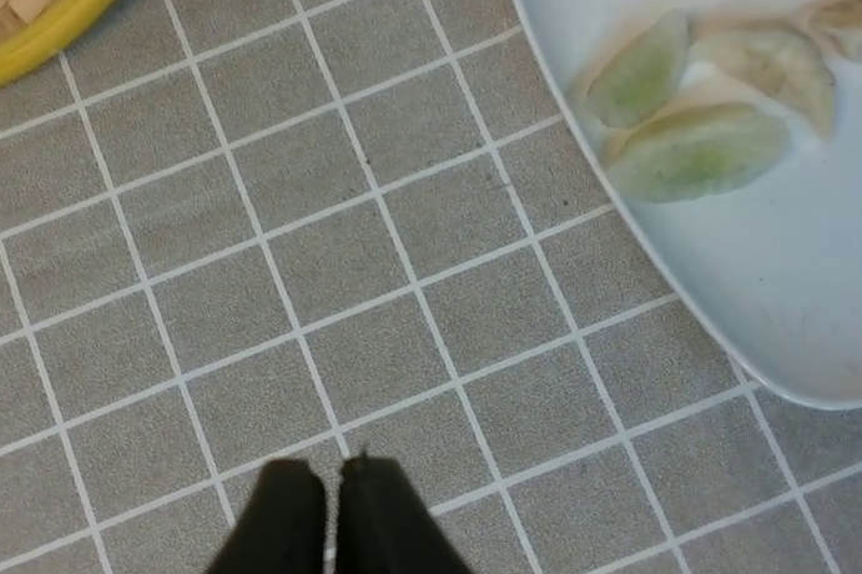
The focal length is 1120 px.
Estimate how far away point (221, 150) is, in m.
0.435
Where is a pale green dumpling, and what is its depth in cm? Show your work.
Pixel: (635, 82)
Endpoints: (599, 119), (688, 30)
Apparent size = sqrt((688 - 599)^2 + (119 - 30)^2) = 126 px
True size: about 4.5 cm
Depth = focal length * true size / apparent size = 1120 * 4.5 / 126 = 40.0 cm
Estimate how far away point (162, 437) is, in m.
0.413
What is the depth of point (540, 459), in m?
0.403
